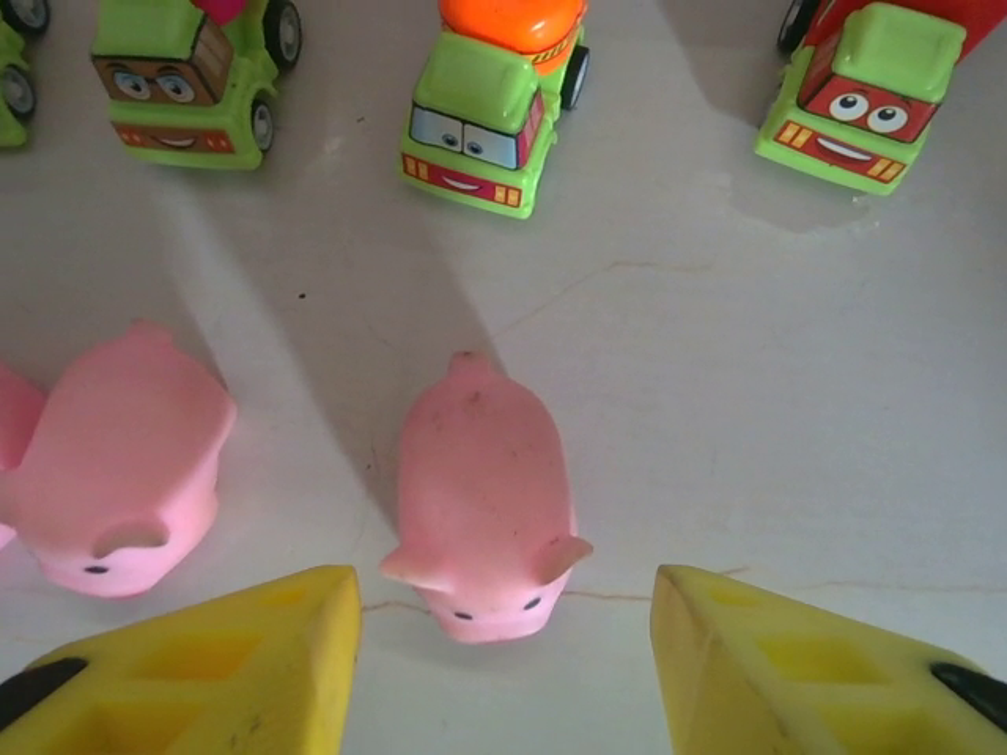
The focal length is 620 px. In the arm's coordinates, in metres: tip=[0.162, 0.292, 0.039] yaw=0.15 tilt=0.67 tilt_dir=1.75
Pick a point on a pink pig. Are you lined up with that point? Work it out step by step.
Pink pig: pixel (480, 504)
Where the gripper would land if it went straight down: (509, 597)
Error right in the image ≈ -0.005 m
Error up in the image ≈ 0.014 m
Image right, in the arm's axes = (cos(yaw), sin(yaw)) = (cos(0.15), sin(0.15)) = (0.989, 0.149)
Image up, in the arm's axes = (-sin(yaw), cos(yaw)) = (-0.149, 0.989)
Move = error right · image right + error up · image up = -0.005 · (0.989, 0.149) + 0.014 · (-0.149, 0.989) = (-0.007, 0.013) m
Goal = tip + move = (0.162, 0.292) + (-0.007, 0.013) = (0.155, 0.305) m
Distance to move = √((-0.007)² + 0.013²) = 0.015 m
Lined up (within 0.02 m)? 0.015 < 0.02, so yes
